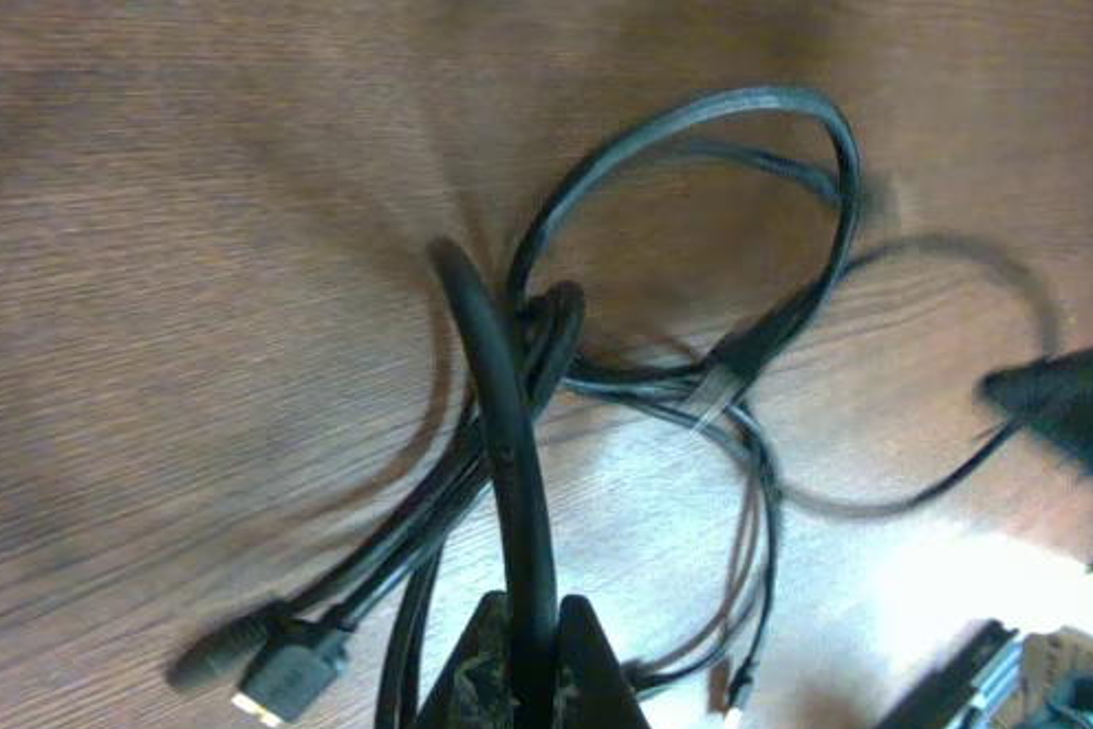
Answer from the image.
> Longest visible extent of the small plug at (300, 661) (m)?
0.035 m
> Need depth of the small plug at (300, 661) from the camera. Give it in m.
0.221 m
